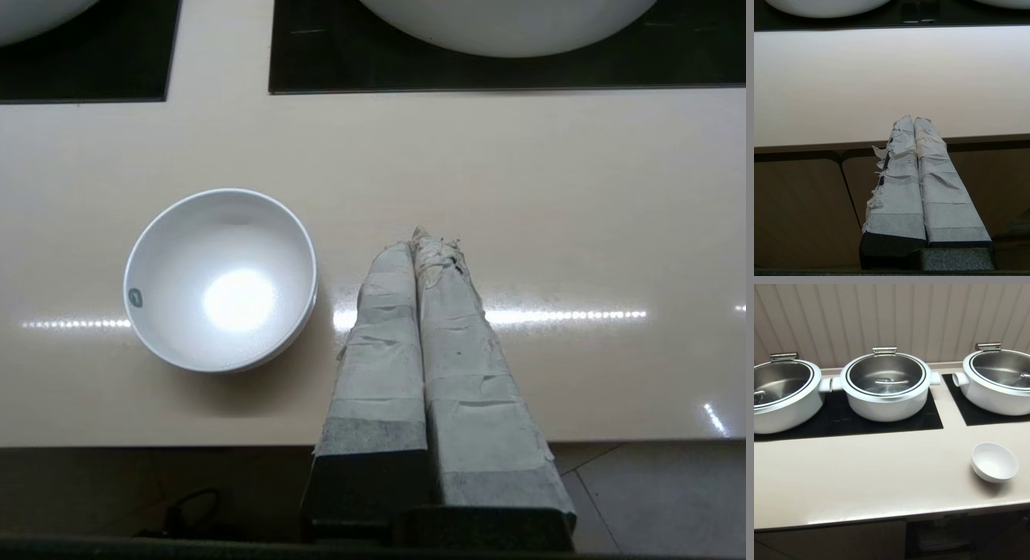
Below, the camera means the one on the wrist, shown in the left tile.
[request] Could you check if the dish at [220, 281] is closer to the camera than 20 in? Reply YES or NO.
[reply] YES
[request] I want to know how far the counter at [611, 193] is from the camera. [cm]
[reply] About 38.8 cm from the camera.
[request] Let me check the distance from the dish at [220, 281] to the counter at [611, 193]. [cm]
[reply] My estimate is 30.2 cm.
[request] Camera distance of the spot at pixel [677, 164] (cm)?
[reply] 39.9 cm from the camera.
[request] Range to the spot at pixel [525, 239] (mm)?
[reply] The depth is 375 mm.
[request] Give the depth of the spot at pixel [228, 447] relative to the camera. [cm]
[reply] 32.7 cm from the camera.
